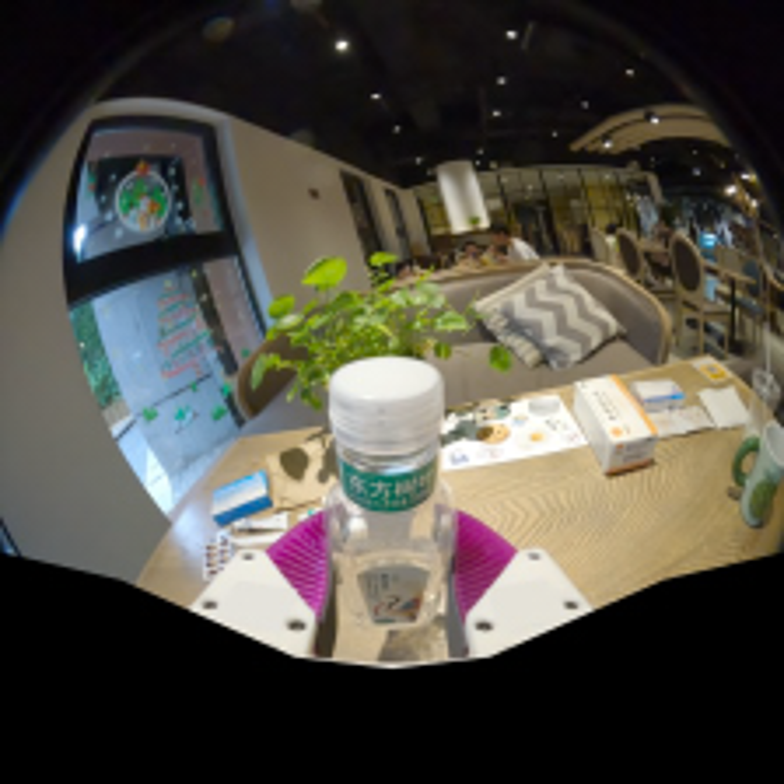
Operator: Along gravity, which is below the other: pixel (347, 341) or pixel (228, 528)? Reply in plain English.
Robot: The one that's lower is pixel (228, 528).
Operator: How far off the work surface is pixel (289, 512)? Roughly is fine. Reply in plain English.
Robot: Pixel (289, 512) is 0 mm above the work surface.
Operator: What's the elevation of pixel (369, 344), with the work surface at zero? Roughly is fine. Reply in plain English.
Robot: Relative to the work surface, the height of pixel (369, 344) is 174 mm.
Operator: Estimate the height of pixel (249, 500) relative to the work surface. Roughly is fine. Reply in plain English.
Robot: Relative to the work surface, the height of pixel (249, 500) is 29 mm.
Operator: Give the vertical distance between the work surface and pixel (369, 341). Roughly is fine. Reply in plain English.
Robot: Measured up from the work surface, pixel (369, 341) is at 177 mm.
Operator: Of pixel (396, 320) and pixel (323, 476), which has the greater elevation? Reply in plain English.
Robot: The one that's higher is pixel (396, 320).
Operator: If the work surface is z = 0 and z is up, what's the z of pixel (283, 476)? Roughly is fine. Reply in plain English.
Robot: Measured up from the work surface, pixel (283, 476) is at 35 mm.
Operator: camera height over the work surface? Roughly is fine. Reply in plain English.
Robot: The camera is 278 mm above the work surface.
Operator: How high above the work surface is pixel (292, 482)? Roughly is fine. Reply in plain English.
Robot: Measured up from the work surface, pixel (292, 482) is at 25 mm.
